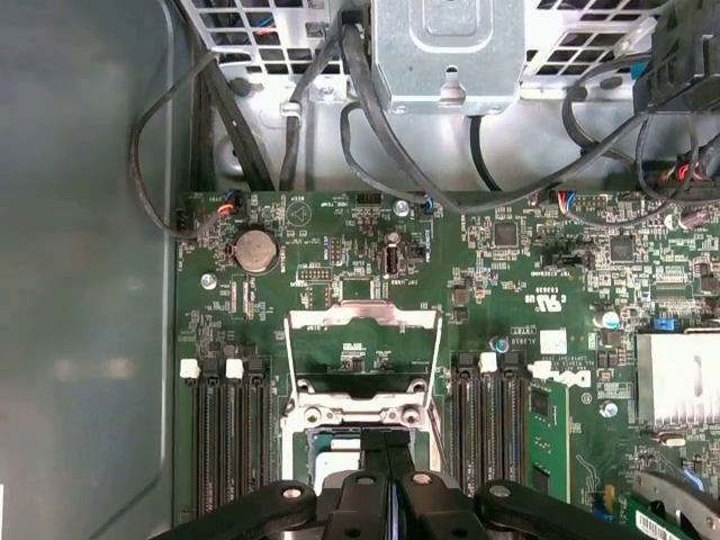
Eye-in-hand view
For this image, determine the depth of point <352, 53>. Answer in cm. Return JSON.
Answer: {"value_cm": 15.5}
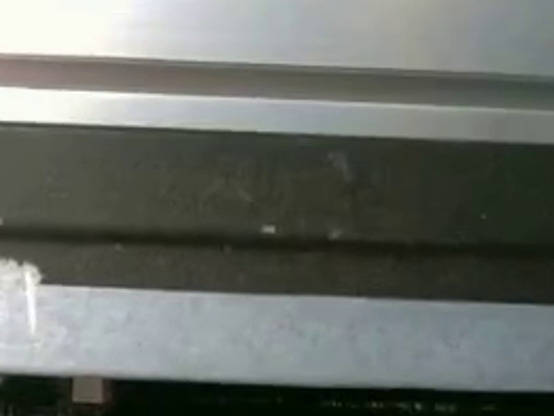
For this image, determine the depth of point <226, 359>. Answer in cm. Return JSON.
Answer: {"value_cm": 6.4}
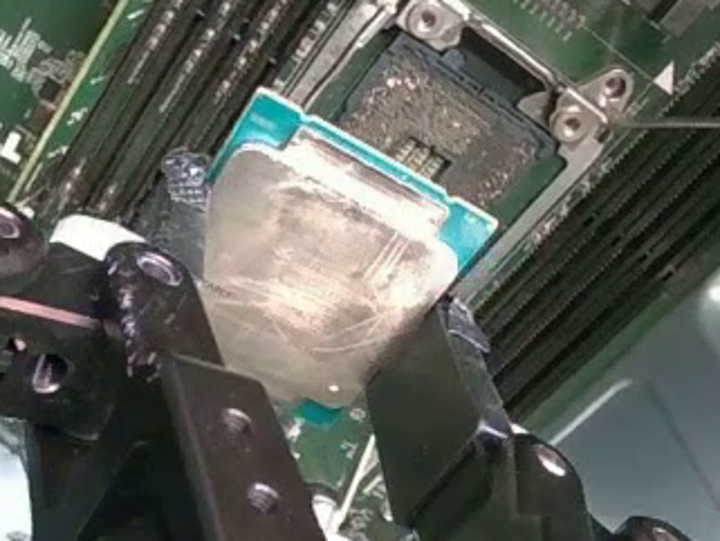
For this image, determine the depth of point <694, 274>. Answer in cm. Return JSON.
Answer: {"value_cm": 26.4}
